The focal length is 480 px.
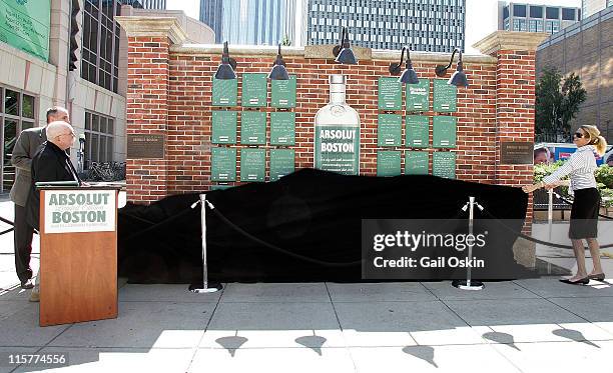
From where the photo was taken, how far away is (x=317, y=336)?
4.55m

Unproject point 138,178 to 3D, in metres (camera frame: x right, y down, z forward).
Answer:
(-2.48, -0.12, 7.14)

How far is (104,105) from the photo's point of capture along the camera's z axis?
1331 inches

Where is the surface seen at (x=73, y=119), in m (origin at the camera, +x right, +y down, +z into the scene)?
(-13.63, -3.93, 28.22)

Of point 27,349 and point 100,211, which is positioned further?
point 100,211

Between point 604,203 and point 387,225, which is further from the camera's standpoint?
point 604,203

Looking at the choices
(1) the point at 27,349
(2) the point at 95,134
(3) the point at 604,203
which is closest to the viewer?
(1) the point at 27,349

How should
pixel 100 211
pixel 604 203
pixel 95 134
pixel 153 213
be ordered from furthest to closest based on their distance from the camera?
pixel 95 134
pixel 604 203
pixel 153 213
pixel 100 211

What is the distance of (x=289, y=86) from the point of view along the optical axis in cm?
741

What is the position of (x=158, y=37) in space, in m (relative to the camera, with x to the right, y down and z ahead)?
(-2.18, -2.20, 7.11)

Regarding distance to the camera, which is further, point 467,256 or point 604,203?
point 604,203

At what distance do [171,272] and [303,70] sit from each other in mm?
3583

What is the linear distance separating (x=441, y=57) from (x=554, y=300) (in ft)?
12.9

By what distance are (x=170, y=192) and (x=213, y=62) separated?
2.10m

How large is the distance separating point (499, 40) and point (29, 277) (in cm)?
751

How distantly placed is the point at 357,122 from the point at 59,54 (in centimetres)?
2193

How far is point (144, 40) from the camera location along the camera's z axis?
23.4ft

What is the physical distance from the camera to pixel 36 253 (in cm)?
847

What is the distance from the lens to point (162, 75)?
23.4 feet

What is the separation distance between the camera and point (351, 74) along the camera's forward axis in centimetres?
752

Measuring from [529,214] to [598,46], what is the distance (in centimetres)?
5323

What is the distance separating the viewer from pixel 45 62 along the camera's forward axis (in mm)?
23031

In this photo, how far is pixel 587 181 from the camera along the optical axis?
6578 mm
